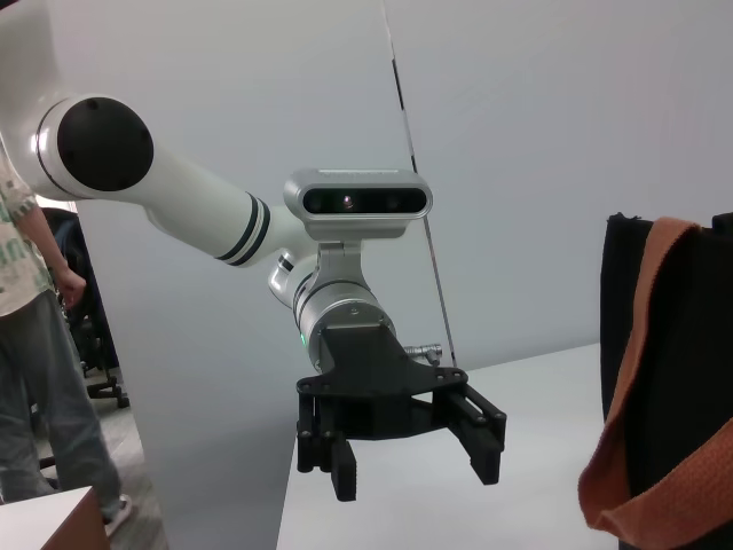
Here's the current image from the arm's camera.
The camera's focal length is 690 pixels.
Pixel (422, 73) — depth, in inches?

Approximately 32.1 in.

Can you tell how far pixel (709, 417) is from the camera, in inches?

Approximately 9.8 in.

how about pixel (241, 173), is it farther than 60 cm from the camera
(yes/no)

Yes.

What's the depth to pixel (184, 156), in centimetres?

Approximately 82.4 cm.

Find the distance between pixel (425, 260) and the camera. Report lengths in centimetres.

Approximately 84.7 cm.

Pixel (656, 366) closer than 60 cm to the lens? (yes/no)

Yes.

